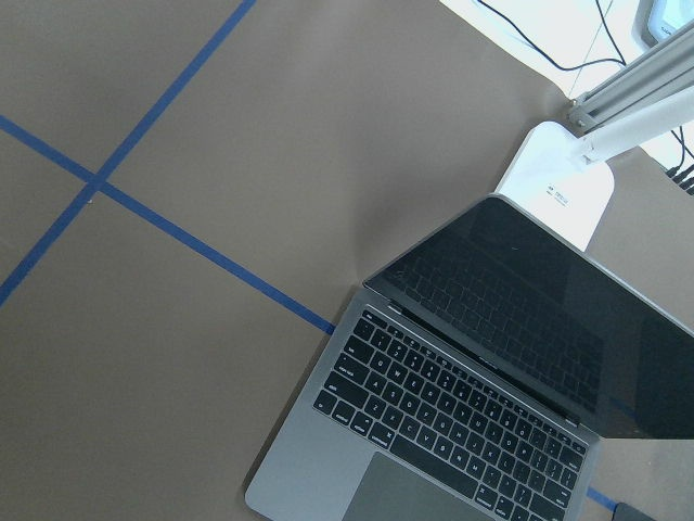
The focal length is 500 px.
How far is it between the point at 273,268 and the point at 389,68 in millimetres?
262

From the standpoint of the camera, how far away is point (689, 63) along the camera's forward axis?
0.480m

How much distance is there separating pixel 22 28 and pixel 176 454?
401mm

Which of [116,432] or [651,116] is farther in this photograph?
[651,116]

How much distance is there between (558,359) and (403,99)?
0.313 meters

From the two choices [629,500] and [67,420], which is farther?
[629,500]

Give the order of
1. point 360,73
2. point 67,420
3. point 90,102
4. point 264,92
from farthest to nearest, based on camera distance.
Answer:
1. point 360,73
2. point 264,92
3. point 90,102
4. point 67,420

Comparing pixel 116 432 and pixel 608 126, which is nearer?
pixel 116 432

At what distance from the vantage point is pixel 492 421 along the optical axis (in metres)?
0.493

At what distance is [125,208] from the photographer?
445 millimetres

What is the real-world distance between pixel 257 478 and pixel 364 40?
0.455 m

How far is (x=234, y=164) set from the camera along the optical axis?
48.2cm

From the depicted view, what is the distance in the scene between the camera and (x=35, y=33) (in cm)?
45.4

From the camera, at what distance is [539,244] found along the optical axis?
0.325 metres

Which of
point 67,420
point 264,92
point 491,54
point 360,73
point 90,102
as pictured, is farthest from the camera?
point 491,54

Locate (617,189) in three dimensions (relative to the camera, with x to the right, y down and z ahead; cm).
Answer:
(33.1, -8.9, 61.5)

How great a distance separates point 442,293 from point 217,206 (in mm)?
221

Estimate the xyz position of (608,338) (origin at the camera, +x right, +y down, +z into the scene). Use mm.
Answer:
(195, 56, 375)

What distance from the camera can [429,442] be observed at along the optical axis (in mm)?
469

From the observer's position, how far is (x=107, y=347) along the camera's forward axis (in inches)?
16.43

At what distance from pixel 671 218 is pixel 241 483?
590 mm

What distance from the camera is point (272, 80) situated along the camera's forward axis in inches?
20.17

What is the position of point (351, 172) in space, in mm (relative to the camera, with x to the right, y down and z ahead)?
(5, -93, 516)
